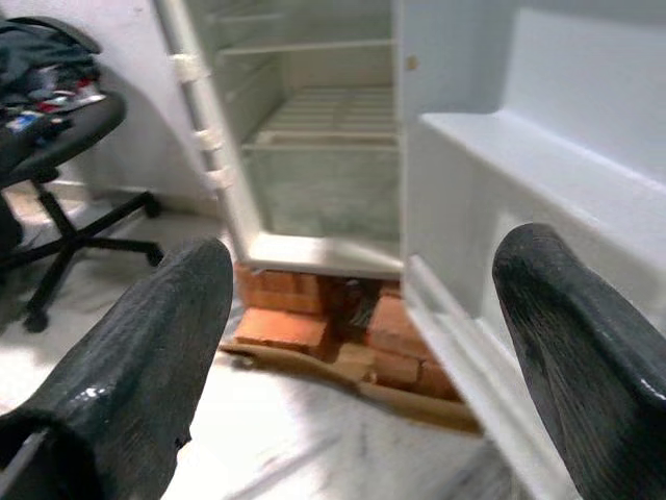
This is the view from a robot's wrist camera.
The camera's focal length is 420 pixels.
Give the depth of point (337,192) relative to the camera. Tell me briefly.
About 85.9 cm.

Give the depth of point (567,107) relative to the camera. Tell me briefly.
About 37.0 cm.

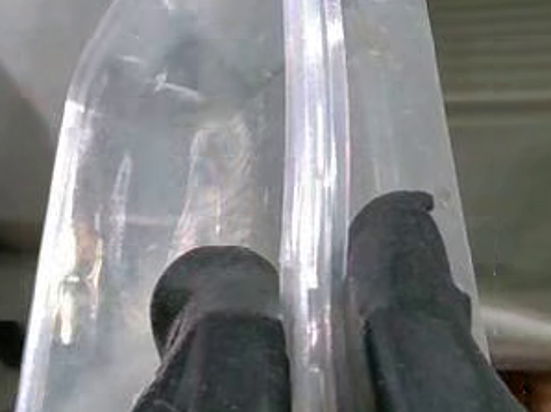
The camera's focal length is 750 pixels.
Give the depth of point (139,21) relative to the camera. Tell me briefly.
About 19.7 cm.

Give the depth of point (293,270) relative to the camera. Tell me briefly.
About 8.7 cm.

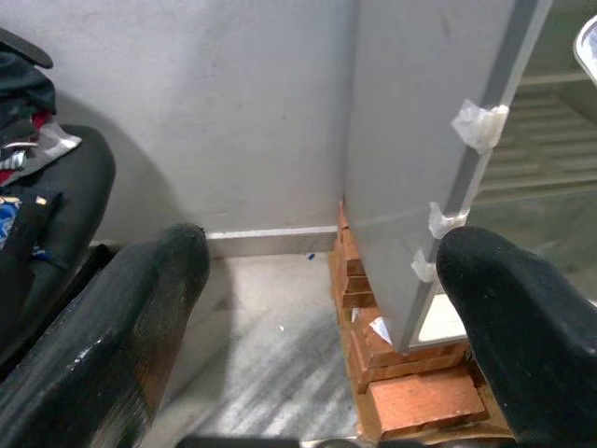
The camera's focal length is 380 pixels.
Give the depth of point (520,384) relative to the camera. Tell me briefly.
About 7.0 cm.

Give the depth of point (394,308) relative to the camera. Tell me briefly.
About 62.4 cm.

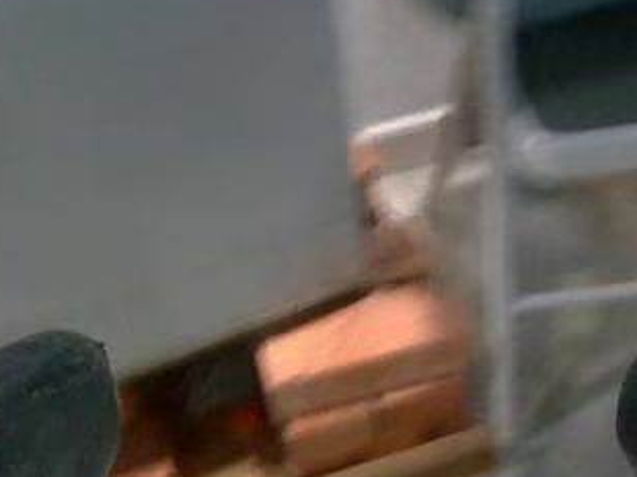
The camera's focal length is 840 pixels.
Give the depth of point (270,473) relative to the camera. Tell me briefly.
About 93.9 cm.

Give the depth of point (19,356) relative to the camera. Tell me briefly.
About 8.3 cm.

